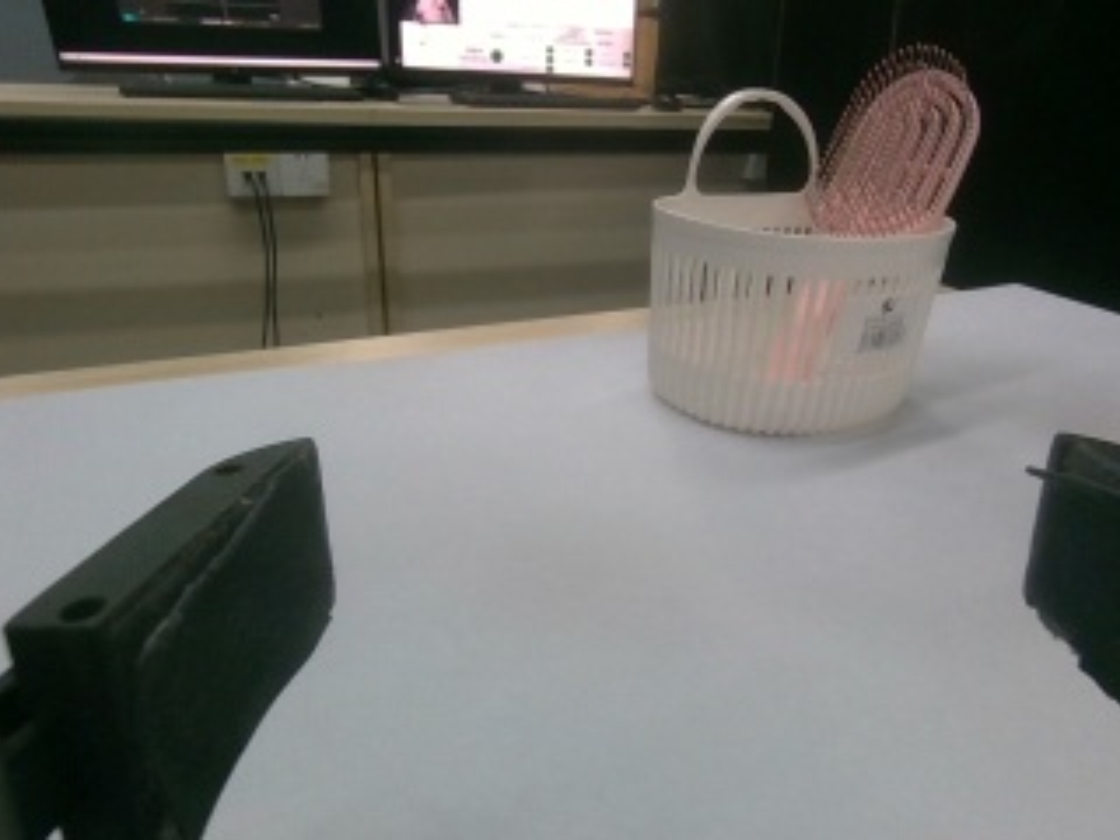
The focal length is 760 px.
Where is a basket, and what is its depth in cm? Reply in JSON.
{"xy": [789, 309], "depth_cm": 34.3}
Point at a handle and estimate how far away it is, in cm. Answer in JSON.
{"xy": [754, 96], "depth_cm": 39.1}
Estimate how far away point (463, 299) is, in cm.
159.5
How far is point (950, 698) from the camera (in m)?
0.224
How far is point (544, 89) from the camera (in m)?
1.811
